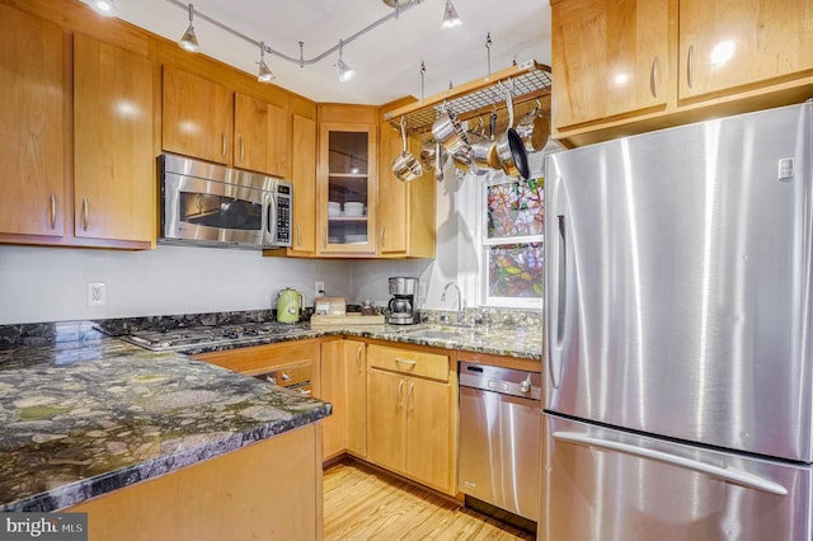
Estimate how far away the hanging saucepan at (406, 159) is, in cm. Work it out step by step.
Endpoints: (399, 119), (421, 175)
True span: about 35.5 cm
Span in the image = sqrt((421 - 399)^2 + (175 - 119)^2) = 60 px
Focal length: about 400 px
Distance from the camera = focal length * true span / span in the image = 400 * 35.5 / 60 = 236.7 cm
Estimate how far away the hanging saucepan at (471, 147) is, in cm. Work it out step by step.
Endpoints: (478, 120), (477, 176)
True span: about 29.3 cm
Span in the image = sqrt((478 - 477)^2 + (176 - 120)^2) = 56 px
Distance from the camera = focal length * true span / span in the image = 400 * 29.3 / 56 = 209.3 cm
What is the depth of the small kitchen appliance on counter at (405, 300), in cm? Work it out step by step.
Endpoints: (403, 276), (403, 325)
True span: about 31.9 cm
Span in the image = 325 - 276 = 49 px
Distance from the camera = focal length * true span / span in the image = 400 * 31.9 / 49 = 260.4 cm
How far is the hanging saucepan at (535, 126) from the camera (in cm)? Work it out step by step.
Endpoints: (536, 100), (536, 152)
True span: about 25.3 cm
Span in the image = 152 - 100 = 52 px
Distance from the camera = focal length * true span / span in the image = 400 * 25.3 / 52 = 194.6 cm
